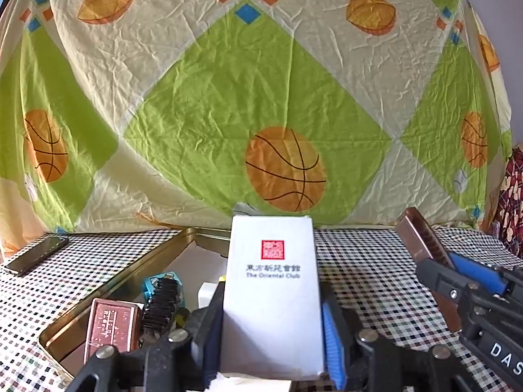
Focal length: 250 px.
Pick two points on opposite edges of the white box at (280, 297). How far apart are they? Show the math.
Real size: about 3.9 cm
Edges: (224, 297), (319, 298)
Size in the image = sqrt((319 - 224)^2 + (298 - 297)^2) = 95 px
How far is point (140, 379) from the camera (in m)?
0.06
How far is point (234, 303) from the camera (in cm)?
9.7
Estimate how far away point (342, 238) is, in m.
0.49
